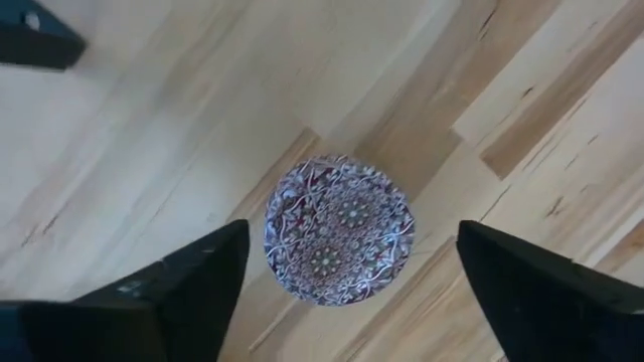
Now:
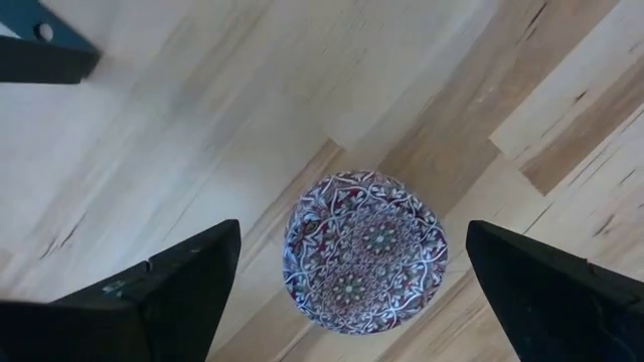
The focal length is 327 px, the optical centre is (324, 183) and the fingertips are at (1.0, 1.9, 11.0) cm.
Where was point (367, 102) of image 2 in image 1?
[340, 93]
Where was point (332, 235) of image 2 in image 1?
[309, 210]
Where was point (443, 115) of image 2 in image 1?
[409, 105]
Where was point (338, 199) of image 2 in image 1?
[314, 177]
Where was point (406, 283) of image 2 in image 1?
[377, 255]
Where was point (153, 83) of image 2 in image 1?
[137, 76]
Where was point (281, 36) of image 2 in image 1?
[260, 32]
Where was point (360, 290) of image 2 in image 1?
[336, 262]
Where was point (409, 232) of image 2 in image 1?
[379, 207]
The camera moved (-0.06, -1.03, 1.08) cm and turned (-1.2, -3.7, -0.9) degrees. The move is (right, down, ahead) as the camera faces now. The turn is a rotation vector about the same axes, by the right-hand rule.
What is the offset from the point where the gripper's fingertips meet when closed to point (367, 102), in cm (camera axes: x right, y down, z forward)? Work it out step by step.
Same point in image 1: (340, 93)
Lens distortion: small
With the camera's turn undone = (340, 93) rotated by (1.2, 3.7, 0.9) degrees = (363, 86)
Parallax in y = 86 - 102 = -16 px
Pixels from centre = 86 - 183 = -97 px
Depth = (focal length × move down - pixels from centre × move ahead) / parallax = (327 × (-1.03) - (-97) × 1.08) / (-16) = (-336.81 - (-104.76)) / (-16) = -232.05 / (-16) = 14.5 cm
Right of the camera = (x - centre x) × depth / focal length = (367 - 324) × 14.5 / 327 = 1.9 cm
Down from the camera = (y - centre y) × depth / focal length = (102 - 183) × 14.5 / 327 = -3.6 cm
From the fingertips = (right, down, depth) - fingertips = (1.9, -3.6, 14.5) - (1.0, 1.9, 11.0) = (0.9, -5.5, 3.5) cm
Would the fingertips close on that exact spot? no
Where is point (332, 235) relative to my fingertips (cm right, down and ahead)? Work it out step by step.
Same point in image 1: (309, 210)
Lens distortion: small
With the camera's turn undone = (309, 210) rotated by (1.2, 3.7, 0.9) degrees = (330, 203)
Parallax in y = 203 - 235 = -32 px
Pixels from centre = 203 - 183 = 20 px
Depth = (focal length × move down - pixels from centre × move ahead) / parallax = (327 × (-1.03) - 20 × 1.08) / (-32) = (-336.81 - 21.6) / (-32) = -358.41 / (-32) = 11.2 cm
Right of the camera = (x - centre x) × depth / focal length = (332 - 324) × 11.2 / 327 = 0.3 cm
Down from the camera = (y - centre y) × depth / focal length = (235 - 183) × 11.2 / 327 = 1.8 cm
From the fingertips = (right, down, depth) - fingertips = (0.3, 1.8, 11.2) - (1.0, 1.9, 11.0) = (-0.7, -0.1, 0.2) cm
Would the fingertips close on that exact spot? yes
